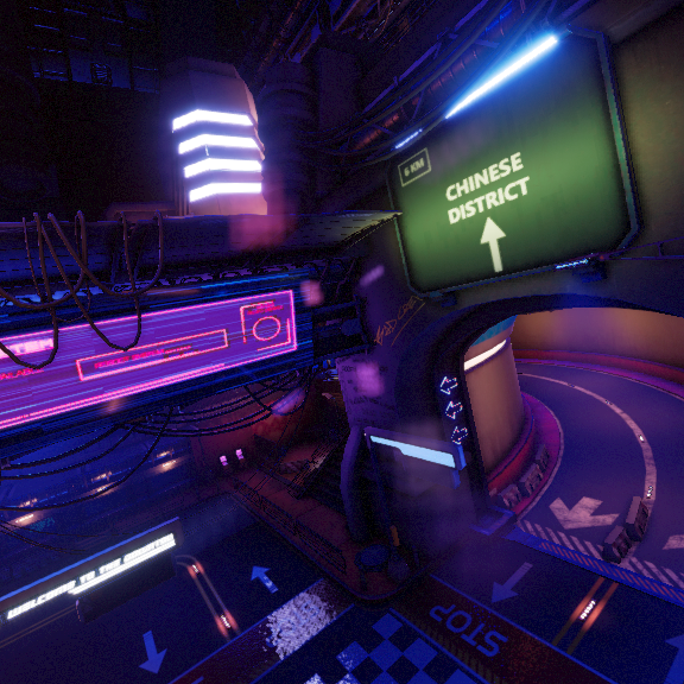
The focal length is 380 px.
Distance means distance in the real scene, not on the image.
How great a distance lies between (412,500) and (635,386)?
1204 inches

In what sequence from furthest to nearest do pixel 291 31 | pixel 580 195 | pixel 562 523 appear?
pixel 291 31 > pixel 562 523 > pixel 580 195

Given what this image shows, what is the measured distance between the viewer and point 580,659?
13072mm

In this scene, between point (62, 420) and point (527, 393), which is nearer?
point (62, 420)

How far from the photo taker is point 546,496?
22394mm

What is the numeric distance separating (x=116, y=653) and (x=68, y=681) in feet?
6.08

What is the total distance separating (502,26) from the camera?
11.3 m

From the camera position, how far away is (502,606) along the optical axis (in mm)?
15749

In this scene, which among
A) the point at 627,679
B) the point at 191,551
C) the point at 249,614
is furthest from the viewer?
the point at 191,551

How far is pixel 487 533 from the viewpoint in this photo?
64.4ft

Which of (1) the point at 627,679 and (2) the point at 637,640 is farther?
(2) the point at 637,640

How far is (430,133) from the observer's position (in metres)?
13.1

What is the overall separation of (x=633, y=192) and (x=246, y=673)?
20.5m

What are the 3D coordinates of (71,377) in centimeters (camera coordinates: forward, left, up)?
(1145, 821, -104)

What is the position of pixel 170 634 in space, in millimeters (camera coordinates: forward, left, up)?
(18018, 8005, -13586)

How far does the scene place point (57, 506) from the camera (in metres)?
11.8

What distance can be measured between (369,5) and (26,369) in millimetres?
40641

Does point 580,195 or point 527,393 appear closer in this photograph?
point 580,195

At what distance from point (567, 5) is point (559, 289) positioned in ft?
25.6

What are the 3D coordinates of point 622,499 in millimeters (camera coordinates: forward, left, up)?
(20755, -14921, -8325)

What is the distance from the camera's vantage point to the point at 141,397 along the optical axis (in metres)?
12.8

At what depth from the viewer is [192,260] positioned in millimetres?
12793

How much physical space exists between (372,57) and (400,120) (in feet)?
30.7
